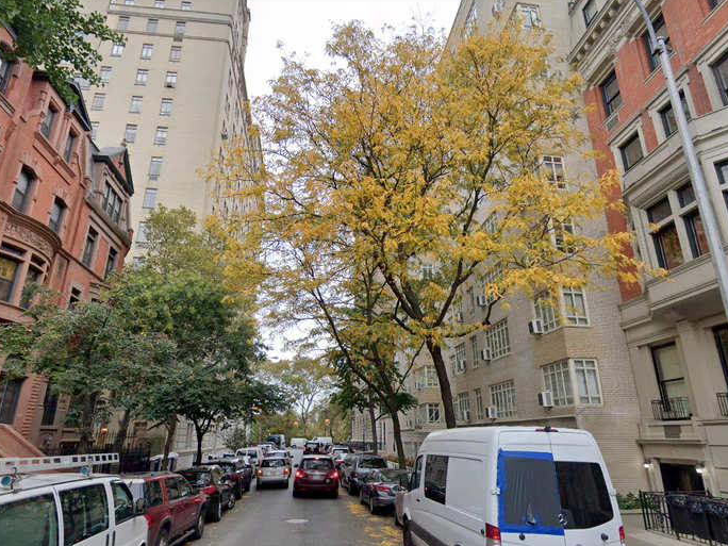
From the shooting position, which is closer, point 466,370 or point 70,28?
point 70,28

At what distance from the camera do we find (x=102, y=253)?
2470 centimetres

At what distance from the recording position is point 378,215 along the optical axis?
10.5m

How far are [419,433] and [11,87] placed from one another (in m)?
31.6

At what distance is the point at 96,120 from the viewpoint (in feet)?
135

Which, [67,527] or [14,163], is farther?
[14,163]

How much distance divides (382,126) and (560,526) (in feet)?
33.3

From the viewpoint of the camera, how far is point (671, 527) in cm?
1048

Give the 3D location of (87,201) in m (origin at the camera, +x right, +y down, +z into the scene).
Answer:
(-14.62, -3.77, 22.47)

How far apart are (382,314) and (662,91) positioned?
1254 centimetres

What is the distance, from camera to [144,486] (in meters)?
8.36

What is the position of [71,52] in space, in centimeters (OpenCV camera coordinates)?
(-788, -594, 1145)

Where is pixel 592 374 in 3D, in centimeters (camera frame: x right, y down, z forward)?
(871, 386, 1631)

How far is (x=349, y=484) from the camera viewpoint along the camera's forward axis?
20434 millimetres

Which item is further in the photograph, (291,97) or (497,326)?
(497,326)

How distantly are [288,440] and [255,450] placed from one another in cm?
4621

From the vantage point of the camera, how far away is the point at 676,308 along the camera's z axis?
43.8ft

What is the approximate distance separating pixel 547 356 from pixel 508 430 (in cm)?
1311

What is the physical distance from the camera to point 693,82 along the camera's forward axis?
13821mm

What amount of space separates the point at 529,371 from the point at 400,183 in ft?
40.0

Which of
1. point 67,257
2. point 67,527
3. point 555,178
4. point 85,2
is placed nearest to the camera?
point 67,527

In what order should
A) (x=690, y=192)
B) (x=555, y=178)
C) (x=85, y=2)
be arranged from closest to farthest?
(x=690, y=192)
(x=555, y=178)
(x=85, y=2)

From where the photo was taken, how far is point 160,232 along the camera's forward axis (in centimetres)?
2859
